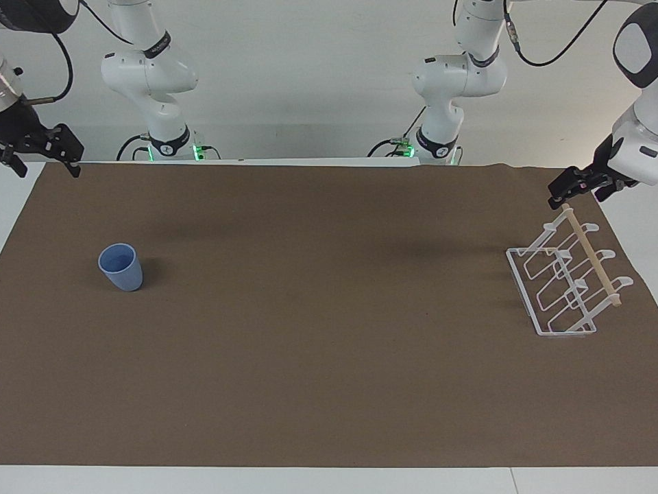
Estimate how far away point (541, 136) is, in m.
2.000
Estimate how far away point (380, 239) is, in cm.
109.4
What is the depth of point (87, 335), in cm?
92.4
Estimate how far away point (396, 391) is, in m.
0.868
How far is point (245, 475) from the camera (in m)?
0.772
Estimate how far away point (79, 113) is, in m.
1.797
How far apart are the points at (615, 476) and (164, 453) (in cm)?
84.2
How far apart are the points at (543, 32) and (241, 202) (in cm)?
135.2
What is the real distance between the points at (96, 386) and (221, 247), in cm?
41.3
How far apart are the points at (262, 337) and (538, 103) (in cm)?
167.3
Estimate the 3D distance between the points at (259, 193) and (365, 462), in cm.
71.5
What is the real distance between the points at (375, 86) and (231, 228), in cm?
102.0
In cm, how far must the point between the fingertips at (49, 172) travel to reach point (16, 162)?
4.9
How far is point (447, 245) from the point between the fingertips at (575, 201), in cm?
34.7
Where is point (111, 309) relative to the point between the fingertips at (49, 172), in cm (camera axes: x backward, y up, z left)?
-23.7, -27.0, -0.1
